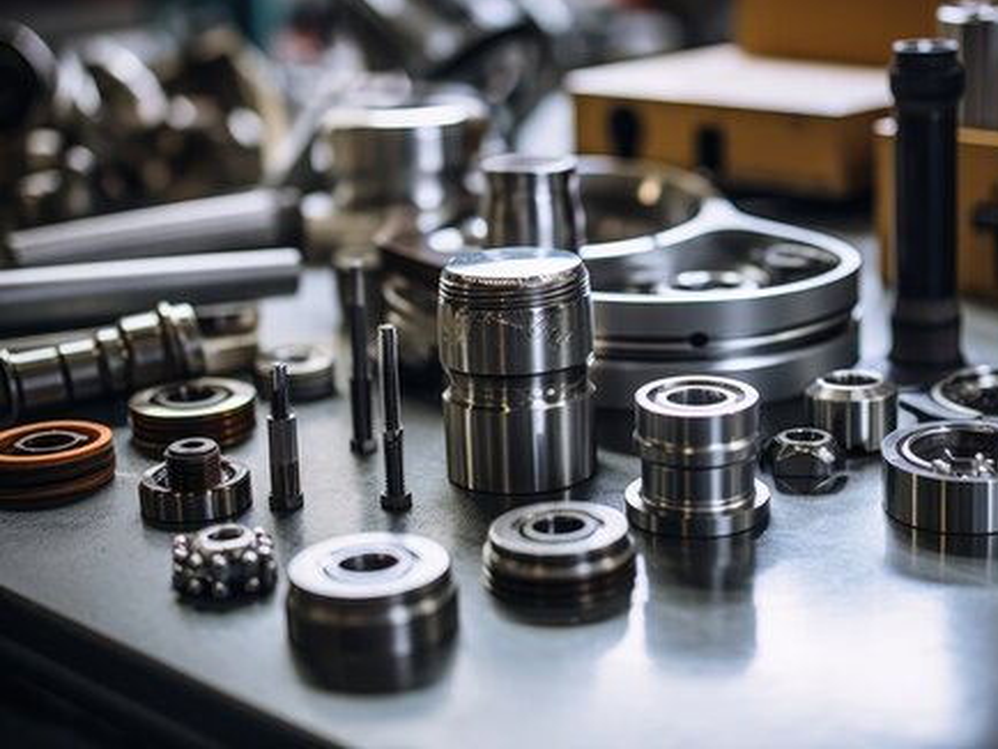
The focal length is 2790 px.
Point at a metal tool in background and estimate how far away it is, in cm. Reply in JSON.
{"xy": [925, 210], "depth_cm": 139.6}
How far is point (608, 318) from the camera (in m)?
1.329
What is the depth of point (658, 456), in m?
1.177
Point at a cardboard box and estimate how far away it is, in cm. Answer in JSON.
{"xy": [737, 118], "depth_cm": 172.7}
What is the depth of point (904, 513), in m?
1.194
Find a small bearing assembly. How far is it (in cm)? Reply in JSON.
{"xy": [371, 609], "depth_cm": 108.0}
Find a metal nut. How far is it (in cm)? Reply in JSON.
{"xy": [805, 460], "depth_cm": 124.8}
